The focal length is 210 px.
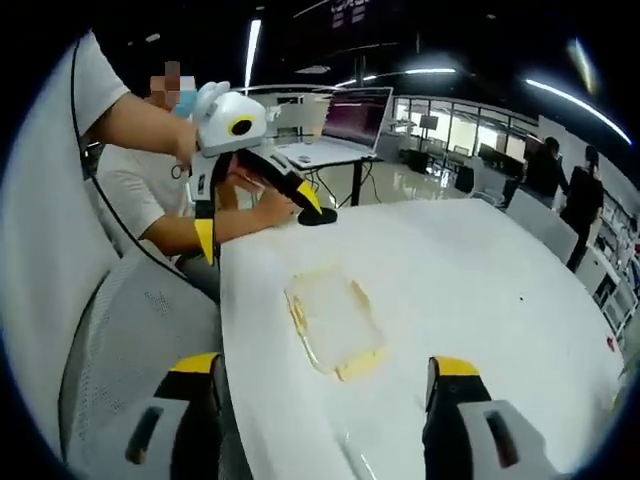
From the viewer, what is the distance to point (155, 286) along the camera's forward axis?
21.8cm

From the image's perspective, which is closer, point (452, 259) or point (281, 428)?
point (281, 428)

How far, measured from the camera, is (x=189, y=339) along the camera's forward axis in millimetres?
230

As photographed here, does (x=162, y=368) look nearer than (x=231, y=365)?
Yes

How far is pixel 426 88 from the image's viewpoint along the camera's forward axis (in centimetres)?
332.4

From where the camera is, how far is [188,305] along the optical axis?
26.5cm

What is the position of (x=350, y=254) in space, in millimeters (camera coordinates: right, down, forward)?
(60, 2, 436)

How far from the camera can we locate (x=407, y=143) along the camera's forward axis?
13.525 feet

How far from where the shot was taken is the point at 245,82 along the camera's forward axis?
355.2 cm

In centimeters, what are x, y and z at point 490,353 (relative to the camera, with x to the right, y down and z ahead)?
(27.3, 16.1, 23.0)

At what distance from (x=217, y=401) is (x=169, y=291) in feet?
0.785

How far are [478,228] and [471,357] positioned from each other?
508mm

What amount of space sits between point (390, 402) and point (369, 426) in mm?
40

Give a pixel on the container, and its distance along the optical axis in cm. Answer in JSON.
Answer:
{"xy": [335, 320], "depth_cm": 30.3}

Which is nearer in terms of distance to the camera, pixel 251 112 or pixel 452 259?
pixel 251 112

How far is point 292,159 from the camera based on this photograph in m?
0.580

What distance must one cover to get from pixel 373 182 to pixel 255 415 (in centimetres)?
324.4

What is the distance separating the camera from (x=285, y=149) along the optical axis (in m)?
0.706
